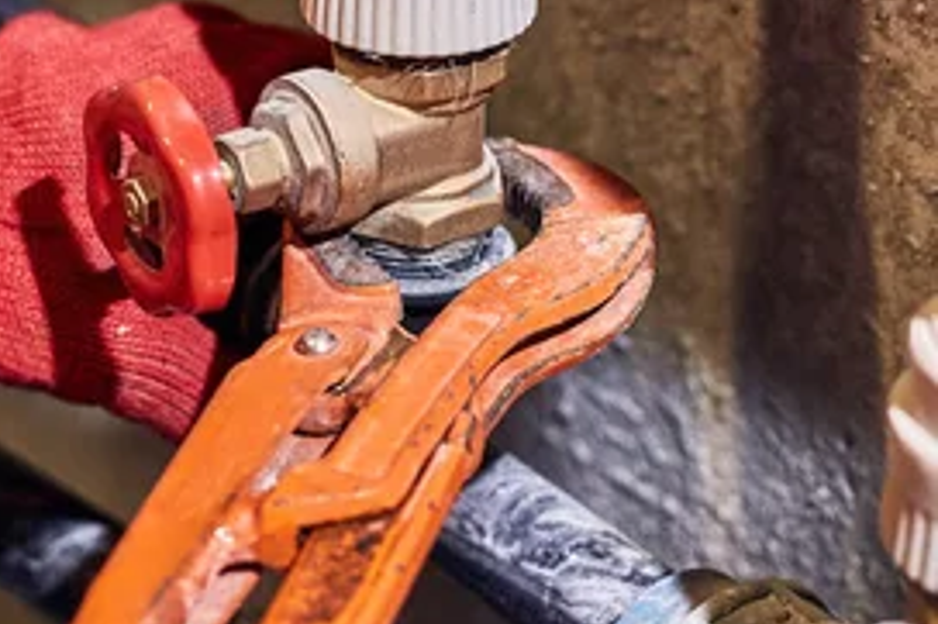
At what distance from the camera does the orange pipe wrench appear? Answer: 78.3 centimeters
